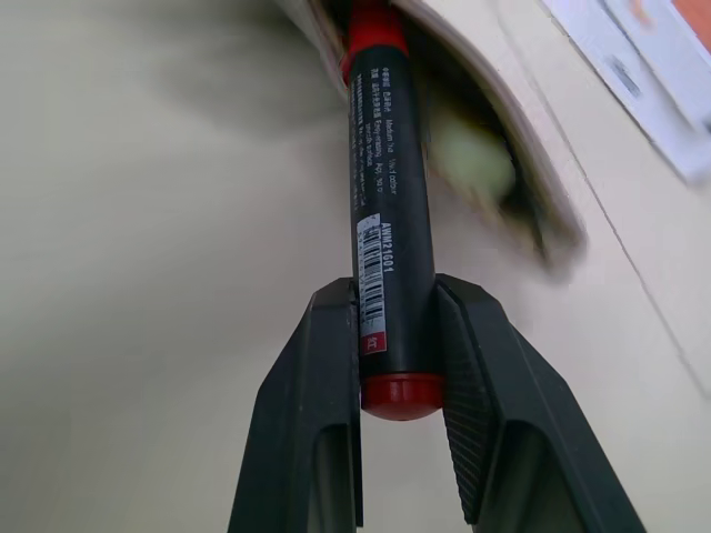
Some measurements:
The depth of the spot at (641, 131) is 12.2 inches.
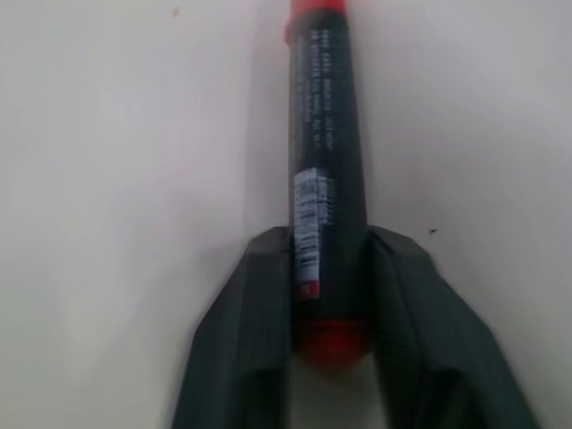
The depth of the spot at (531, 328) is 3.6 inches.
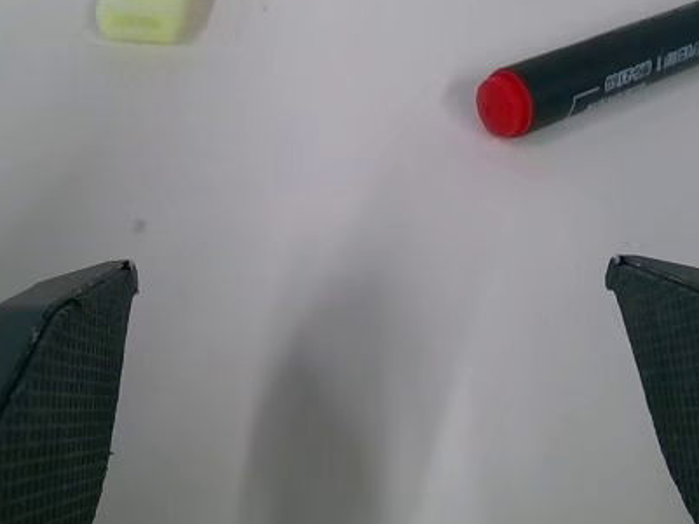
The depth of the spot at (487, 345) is 5.8 inches.
